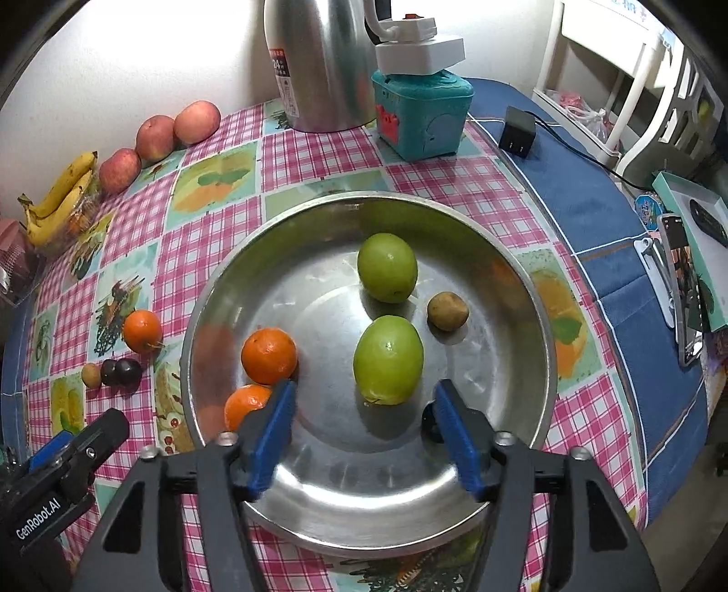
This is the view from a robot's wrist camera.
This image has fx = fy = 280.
Seen from the camera, point (289, 115) lies at a depth of 28cm.
Seen from the camera, point (455, 219) lies at a depth of 18cm.
Seen from the camera, point (511, 136) lies at a depth of 24cm.
Seen from the camera, point (306, 109) lies at a depth of 26cm.
Seen from the camera, point (217, 406) lies at a depth of 16cm.
Seen from the camera, point (442, 376) lies at a depth of 17cm.
A string stretched from point (289, 115) to point (442, 376) would measure 34cm.
